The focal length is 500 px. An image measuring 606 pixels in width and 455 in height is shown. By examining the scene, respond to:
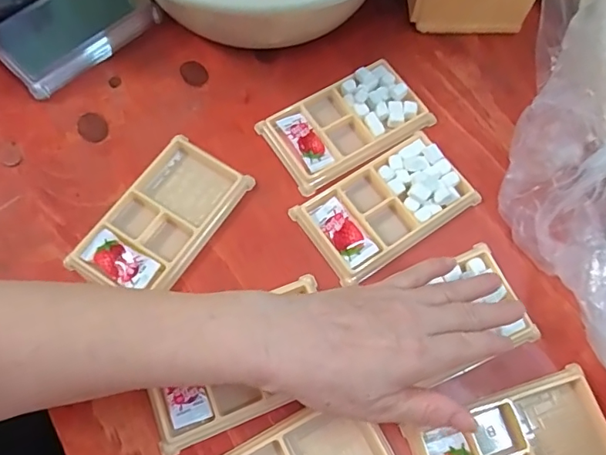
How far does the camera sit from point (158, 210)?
38.6 cm

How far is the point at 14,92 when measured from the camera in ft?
1.440

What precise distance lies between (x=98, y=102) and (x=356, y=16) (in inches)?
9.83

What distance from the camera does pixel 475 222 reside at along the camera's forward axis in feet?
1.334

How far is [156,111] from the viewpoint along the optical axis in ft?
1.411

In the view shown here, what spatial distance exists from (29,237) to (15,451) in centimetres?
25.4

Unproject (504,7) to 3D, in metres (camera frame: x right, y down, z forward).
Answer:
(0.178, -0.195, 0.439)

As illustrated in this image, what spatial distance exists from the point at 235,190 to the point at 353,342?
173 mm

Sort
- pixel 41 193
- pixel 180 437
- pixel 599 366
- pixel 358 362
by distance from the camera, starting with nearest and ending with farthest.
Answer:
pixel 358 362 < pixel 180 437 < pixel 599 366 < pixel 41 193

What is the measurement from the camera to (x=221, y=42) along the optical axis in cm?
44.8

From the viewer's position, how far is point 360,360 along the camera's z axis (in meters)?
0.276

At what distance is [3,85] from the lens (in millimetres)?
440

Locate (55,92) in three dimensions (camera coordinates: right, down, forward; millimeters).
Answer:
(-216, -117, 433)

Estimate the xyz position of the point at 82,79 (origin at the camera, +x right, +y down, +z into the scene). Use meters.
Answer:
(-0.196, -0.132, 0.443)

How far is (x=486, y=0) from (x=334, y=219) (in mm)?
238

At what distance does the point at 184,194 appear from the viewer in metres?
0.401

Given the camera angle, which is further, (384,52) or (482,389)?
(384,52)

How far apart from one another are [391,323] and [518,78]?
298 mm

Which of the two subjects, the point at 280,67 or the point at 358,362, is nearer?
the point at 358,362

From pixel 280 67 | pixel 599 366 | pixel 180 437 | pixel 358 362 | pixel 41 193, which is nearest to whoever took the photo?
pixel 358 362

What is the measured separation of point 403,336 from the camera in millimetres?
285

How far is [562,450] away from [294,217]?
0.254 metres

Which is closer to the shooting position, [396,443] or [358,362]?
[358,362]
